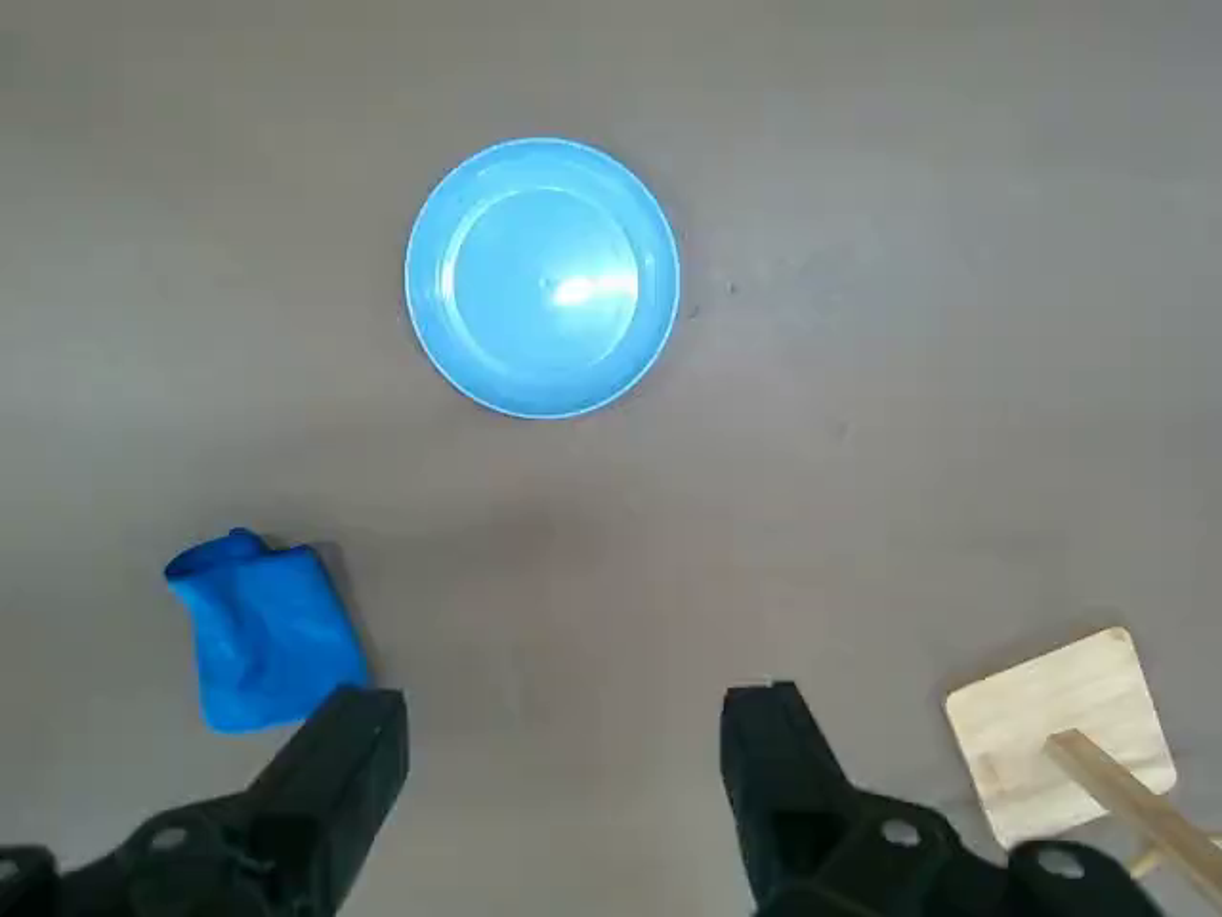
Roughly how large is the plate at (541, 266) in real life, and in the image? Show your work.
Real size ~ 19.7 cm
Edge pixels: (542, 138), (542, 417)
Size in the image = 417 - 138 = 279 px
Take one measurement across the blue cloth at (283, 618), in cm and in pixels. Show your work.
Real size ~ 11.1 cm
Edge pixels: (195, 648), (338, 600)
Size in the image = sqrt((338 - 195)**2 + (648 - 600)**2) = 151 px
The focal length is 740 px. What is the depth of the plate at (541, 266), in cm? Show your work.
Depth = focal length * real size / size in the image = 740 * 19.7 / 279 = 52.3 cm
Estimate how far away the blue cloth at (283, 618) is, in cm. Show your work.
Depth = focal length * real size / size in the image = 740 * 11.1 / 151 = 54.4 cm
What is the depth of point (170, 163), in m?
0.535
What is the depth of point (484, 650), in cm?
60.3
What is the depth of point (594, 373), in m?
0.552
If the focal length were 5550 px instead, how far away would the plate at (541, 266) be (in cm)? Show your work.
Depth = focal length * real size / size in the image = 5550 * 19.7 / 279 = 391.9 cm
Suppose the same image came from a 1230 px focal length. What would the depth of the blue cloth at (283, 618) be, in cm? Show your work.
Depth = focal length * real size / size in the image = 1230 * 11.1 / 151 = 90.4 cm
